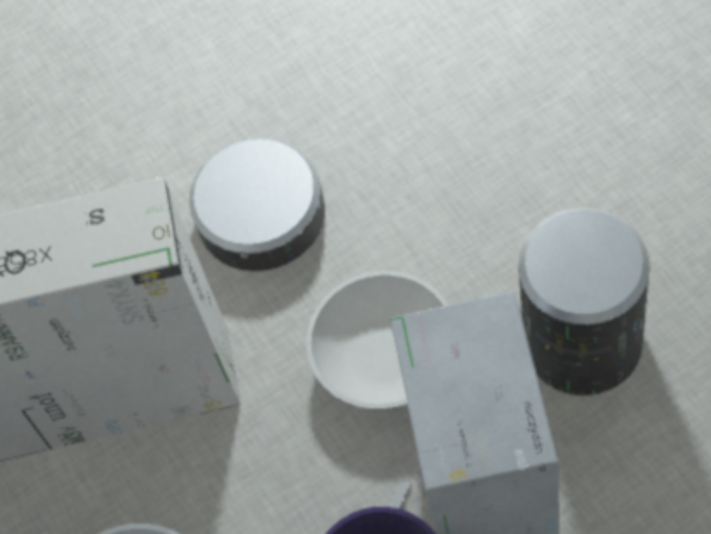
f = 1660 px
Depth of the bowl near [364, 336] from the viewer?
It's 104.2 cm away.
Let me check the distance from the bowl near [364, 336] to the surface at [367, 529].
Roughly 17.1 cm in a straight line.
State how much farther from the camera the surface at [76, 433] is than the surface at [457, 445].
18.8 cm.
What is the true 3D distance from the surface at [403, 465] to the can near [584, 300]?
16.4 cm
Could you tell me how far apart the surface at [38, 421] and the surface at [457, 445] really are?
approx 28.9 cm
